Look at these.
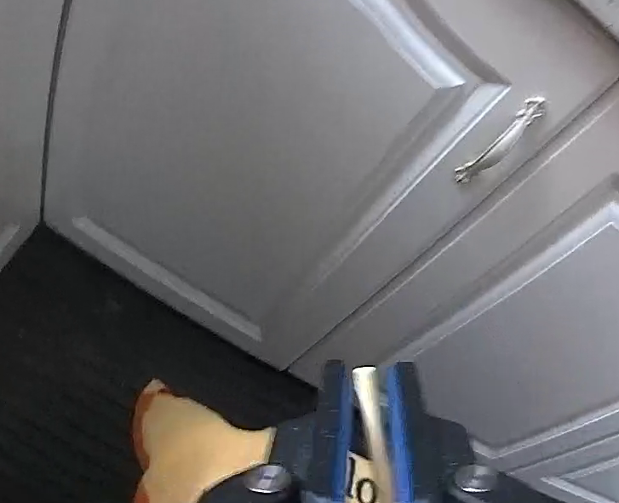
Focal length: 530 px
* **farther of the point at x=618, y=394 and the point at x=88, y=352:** the point at x=88, y=352
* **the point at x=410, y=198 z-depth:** 48 cm
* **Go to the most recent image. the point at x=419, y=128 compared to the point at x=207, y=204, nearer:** the point at x=419, y=128
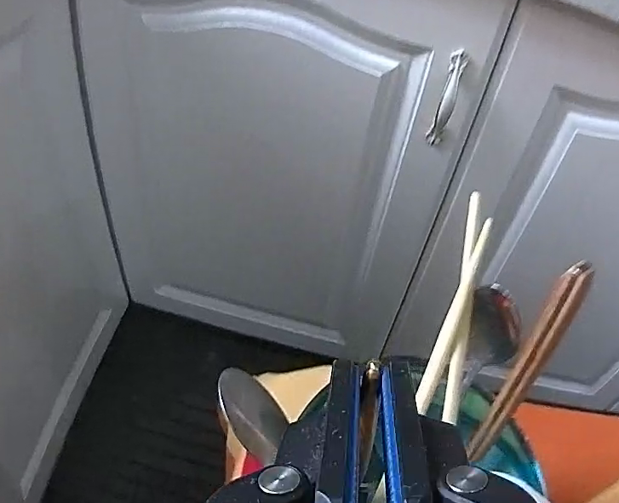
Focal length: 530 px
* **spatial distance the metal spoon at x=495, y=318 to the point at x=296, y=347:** 75 cm
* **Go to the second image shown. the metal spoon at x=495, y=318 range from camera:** 19 cm
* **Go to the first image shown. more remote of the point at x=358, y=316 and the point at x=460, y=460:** the point at x=358, y=316
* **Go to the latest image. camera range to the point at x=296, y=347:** 92 cm
